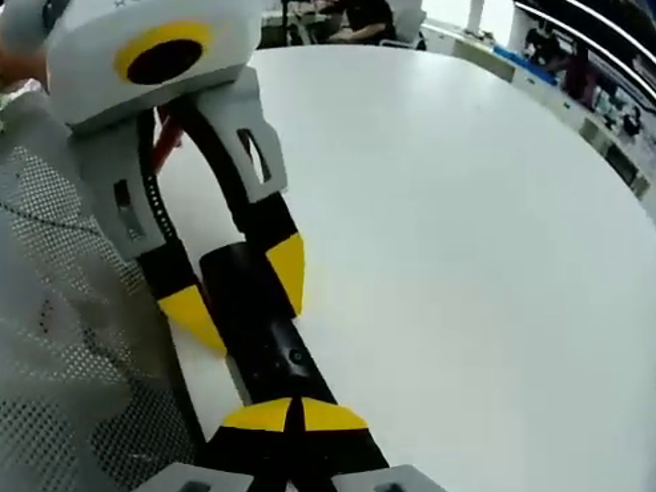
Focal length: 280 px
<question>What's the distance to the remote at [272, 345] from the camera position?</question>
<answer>Looks like 13.6 cm.</answer>
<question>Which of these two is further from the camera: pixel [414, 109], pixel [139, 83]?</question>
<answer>I think pixel [414, 109].</answer>
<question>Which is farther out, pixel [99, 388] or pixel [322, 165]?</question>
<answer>Farther: pixel [322, 165]</answer>
